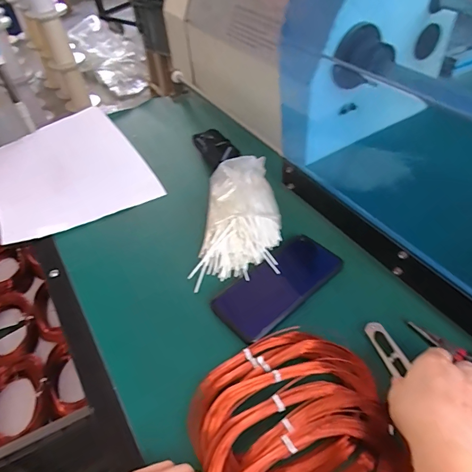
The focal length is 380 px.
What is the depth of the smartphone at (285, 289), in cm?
46.8
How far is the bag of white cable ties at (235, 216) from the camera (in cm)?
54.1
